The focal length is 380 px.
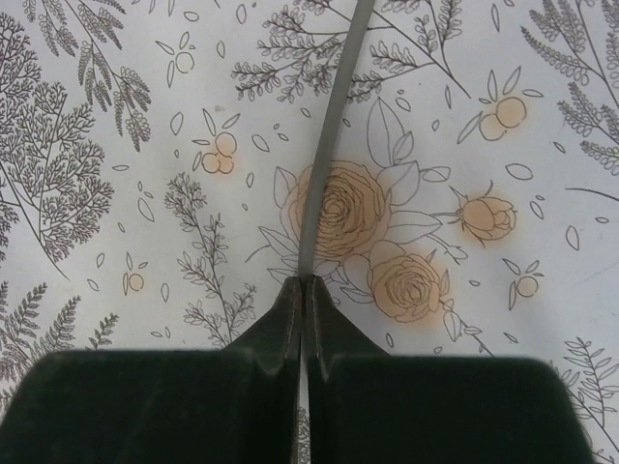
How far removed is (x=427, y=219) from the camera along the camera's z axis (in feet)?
0.47

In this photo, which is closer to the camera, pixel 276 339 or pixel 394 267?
pixel 276 339

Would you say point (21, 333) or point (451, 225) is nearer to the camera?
point (451, 225)

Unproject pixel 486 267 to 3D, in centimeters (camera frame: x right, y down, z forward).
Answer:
(6.6, 1.2, 14.2)

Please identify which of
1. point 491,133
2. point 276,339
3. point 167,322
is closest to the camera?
point 276,339

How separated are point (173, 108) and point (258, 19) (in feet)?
0.16

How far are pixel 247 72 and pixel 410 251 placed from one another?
9.4 cm

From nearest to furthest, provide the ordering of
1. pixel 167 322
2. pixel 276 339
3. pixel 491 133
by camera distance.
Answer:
1. pixel 276 339
2. pixel 491 133
3. pixel 167 322

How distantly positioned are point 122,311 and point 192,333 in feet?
0.11

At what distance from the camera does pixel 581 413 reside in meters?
0.14

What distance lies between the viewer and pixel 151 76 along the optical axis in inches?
6.07

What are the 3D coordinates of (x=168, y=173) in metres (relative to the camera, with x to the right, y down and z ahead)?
(-0.059, -0.026, 0.158)

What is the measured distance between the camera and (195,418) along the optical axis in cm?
3.1

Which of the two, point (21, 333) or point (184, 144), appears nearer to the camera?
point (184, 144)

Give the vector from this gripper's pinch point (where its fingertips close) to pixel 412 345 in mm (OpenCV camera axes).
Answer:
(42, 24, 0)

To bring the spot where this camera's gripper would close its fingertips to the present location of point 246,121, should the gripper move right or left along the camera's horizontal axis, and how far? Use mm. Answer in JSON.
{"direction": "left", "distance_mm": 24}

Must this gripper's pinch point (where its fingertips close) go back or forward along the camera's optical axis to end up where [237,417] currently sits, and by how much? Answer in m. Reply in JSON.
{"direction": "back", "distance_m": 0.115}

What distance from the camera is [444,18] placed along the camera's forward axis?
135mm

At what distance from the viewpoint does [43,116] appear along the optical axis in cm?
16.4

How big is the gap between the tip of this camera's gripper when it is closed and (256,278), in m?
0.02

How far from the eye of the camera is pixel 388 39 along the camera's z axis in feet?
0.46

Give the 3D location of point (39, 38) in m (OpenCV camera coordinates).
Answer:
(-0.115, -0.084, 0.160)

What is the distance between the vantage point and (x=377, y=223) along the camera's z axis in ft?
0.48

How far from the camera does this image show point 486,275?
14.2 centimetres

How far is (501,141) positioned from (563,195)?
2.9 cm

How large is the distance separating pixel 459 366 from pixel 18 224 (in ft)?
0.66
